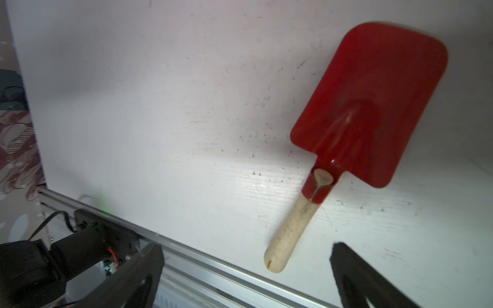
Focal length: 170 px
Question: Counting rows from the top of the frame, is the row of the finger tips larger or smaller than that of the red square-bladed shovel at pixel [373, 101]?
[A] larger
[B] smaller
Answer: A

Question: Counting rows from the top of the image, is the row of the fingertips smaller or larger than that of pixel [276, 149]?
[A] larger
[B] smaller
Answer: A

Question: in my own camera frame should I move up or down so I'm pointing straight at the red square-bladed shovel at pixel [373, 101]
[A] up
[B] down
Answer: A

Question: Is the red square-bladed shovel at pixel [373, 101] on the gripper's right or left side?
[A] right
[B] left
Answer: A

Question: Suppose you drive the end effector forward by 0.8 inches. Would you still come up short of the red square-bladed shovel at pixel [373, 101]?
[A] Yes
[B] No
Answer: A

